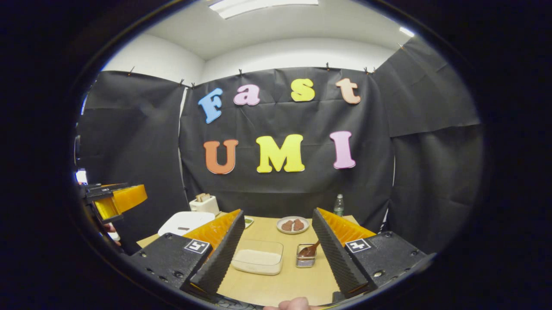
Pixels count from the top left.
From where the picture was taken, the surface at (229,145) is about 102.5 cm away.
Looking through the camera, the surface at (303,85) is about 101.8 cm away.
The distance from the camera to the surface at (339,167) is 91.2 cm.
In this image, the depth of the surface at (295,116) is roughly 101.9 cm.
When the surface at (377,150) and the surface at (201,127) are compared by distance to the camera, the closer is the surface at (377,150).
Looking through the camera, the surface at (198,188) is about 103.3 cm away.
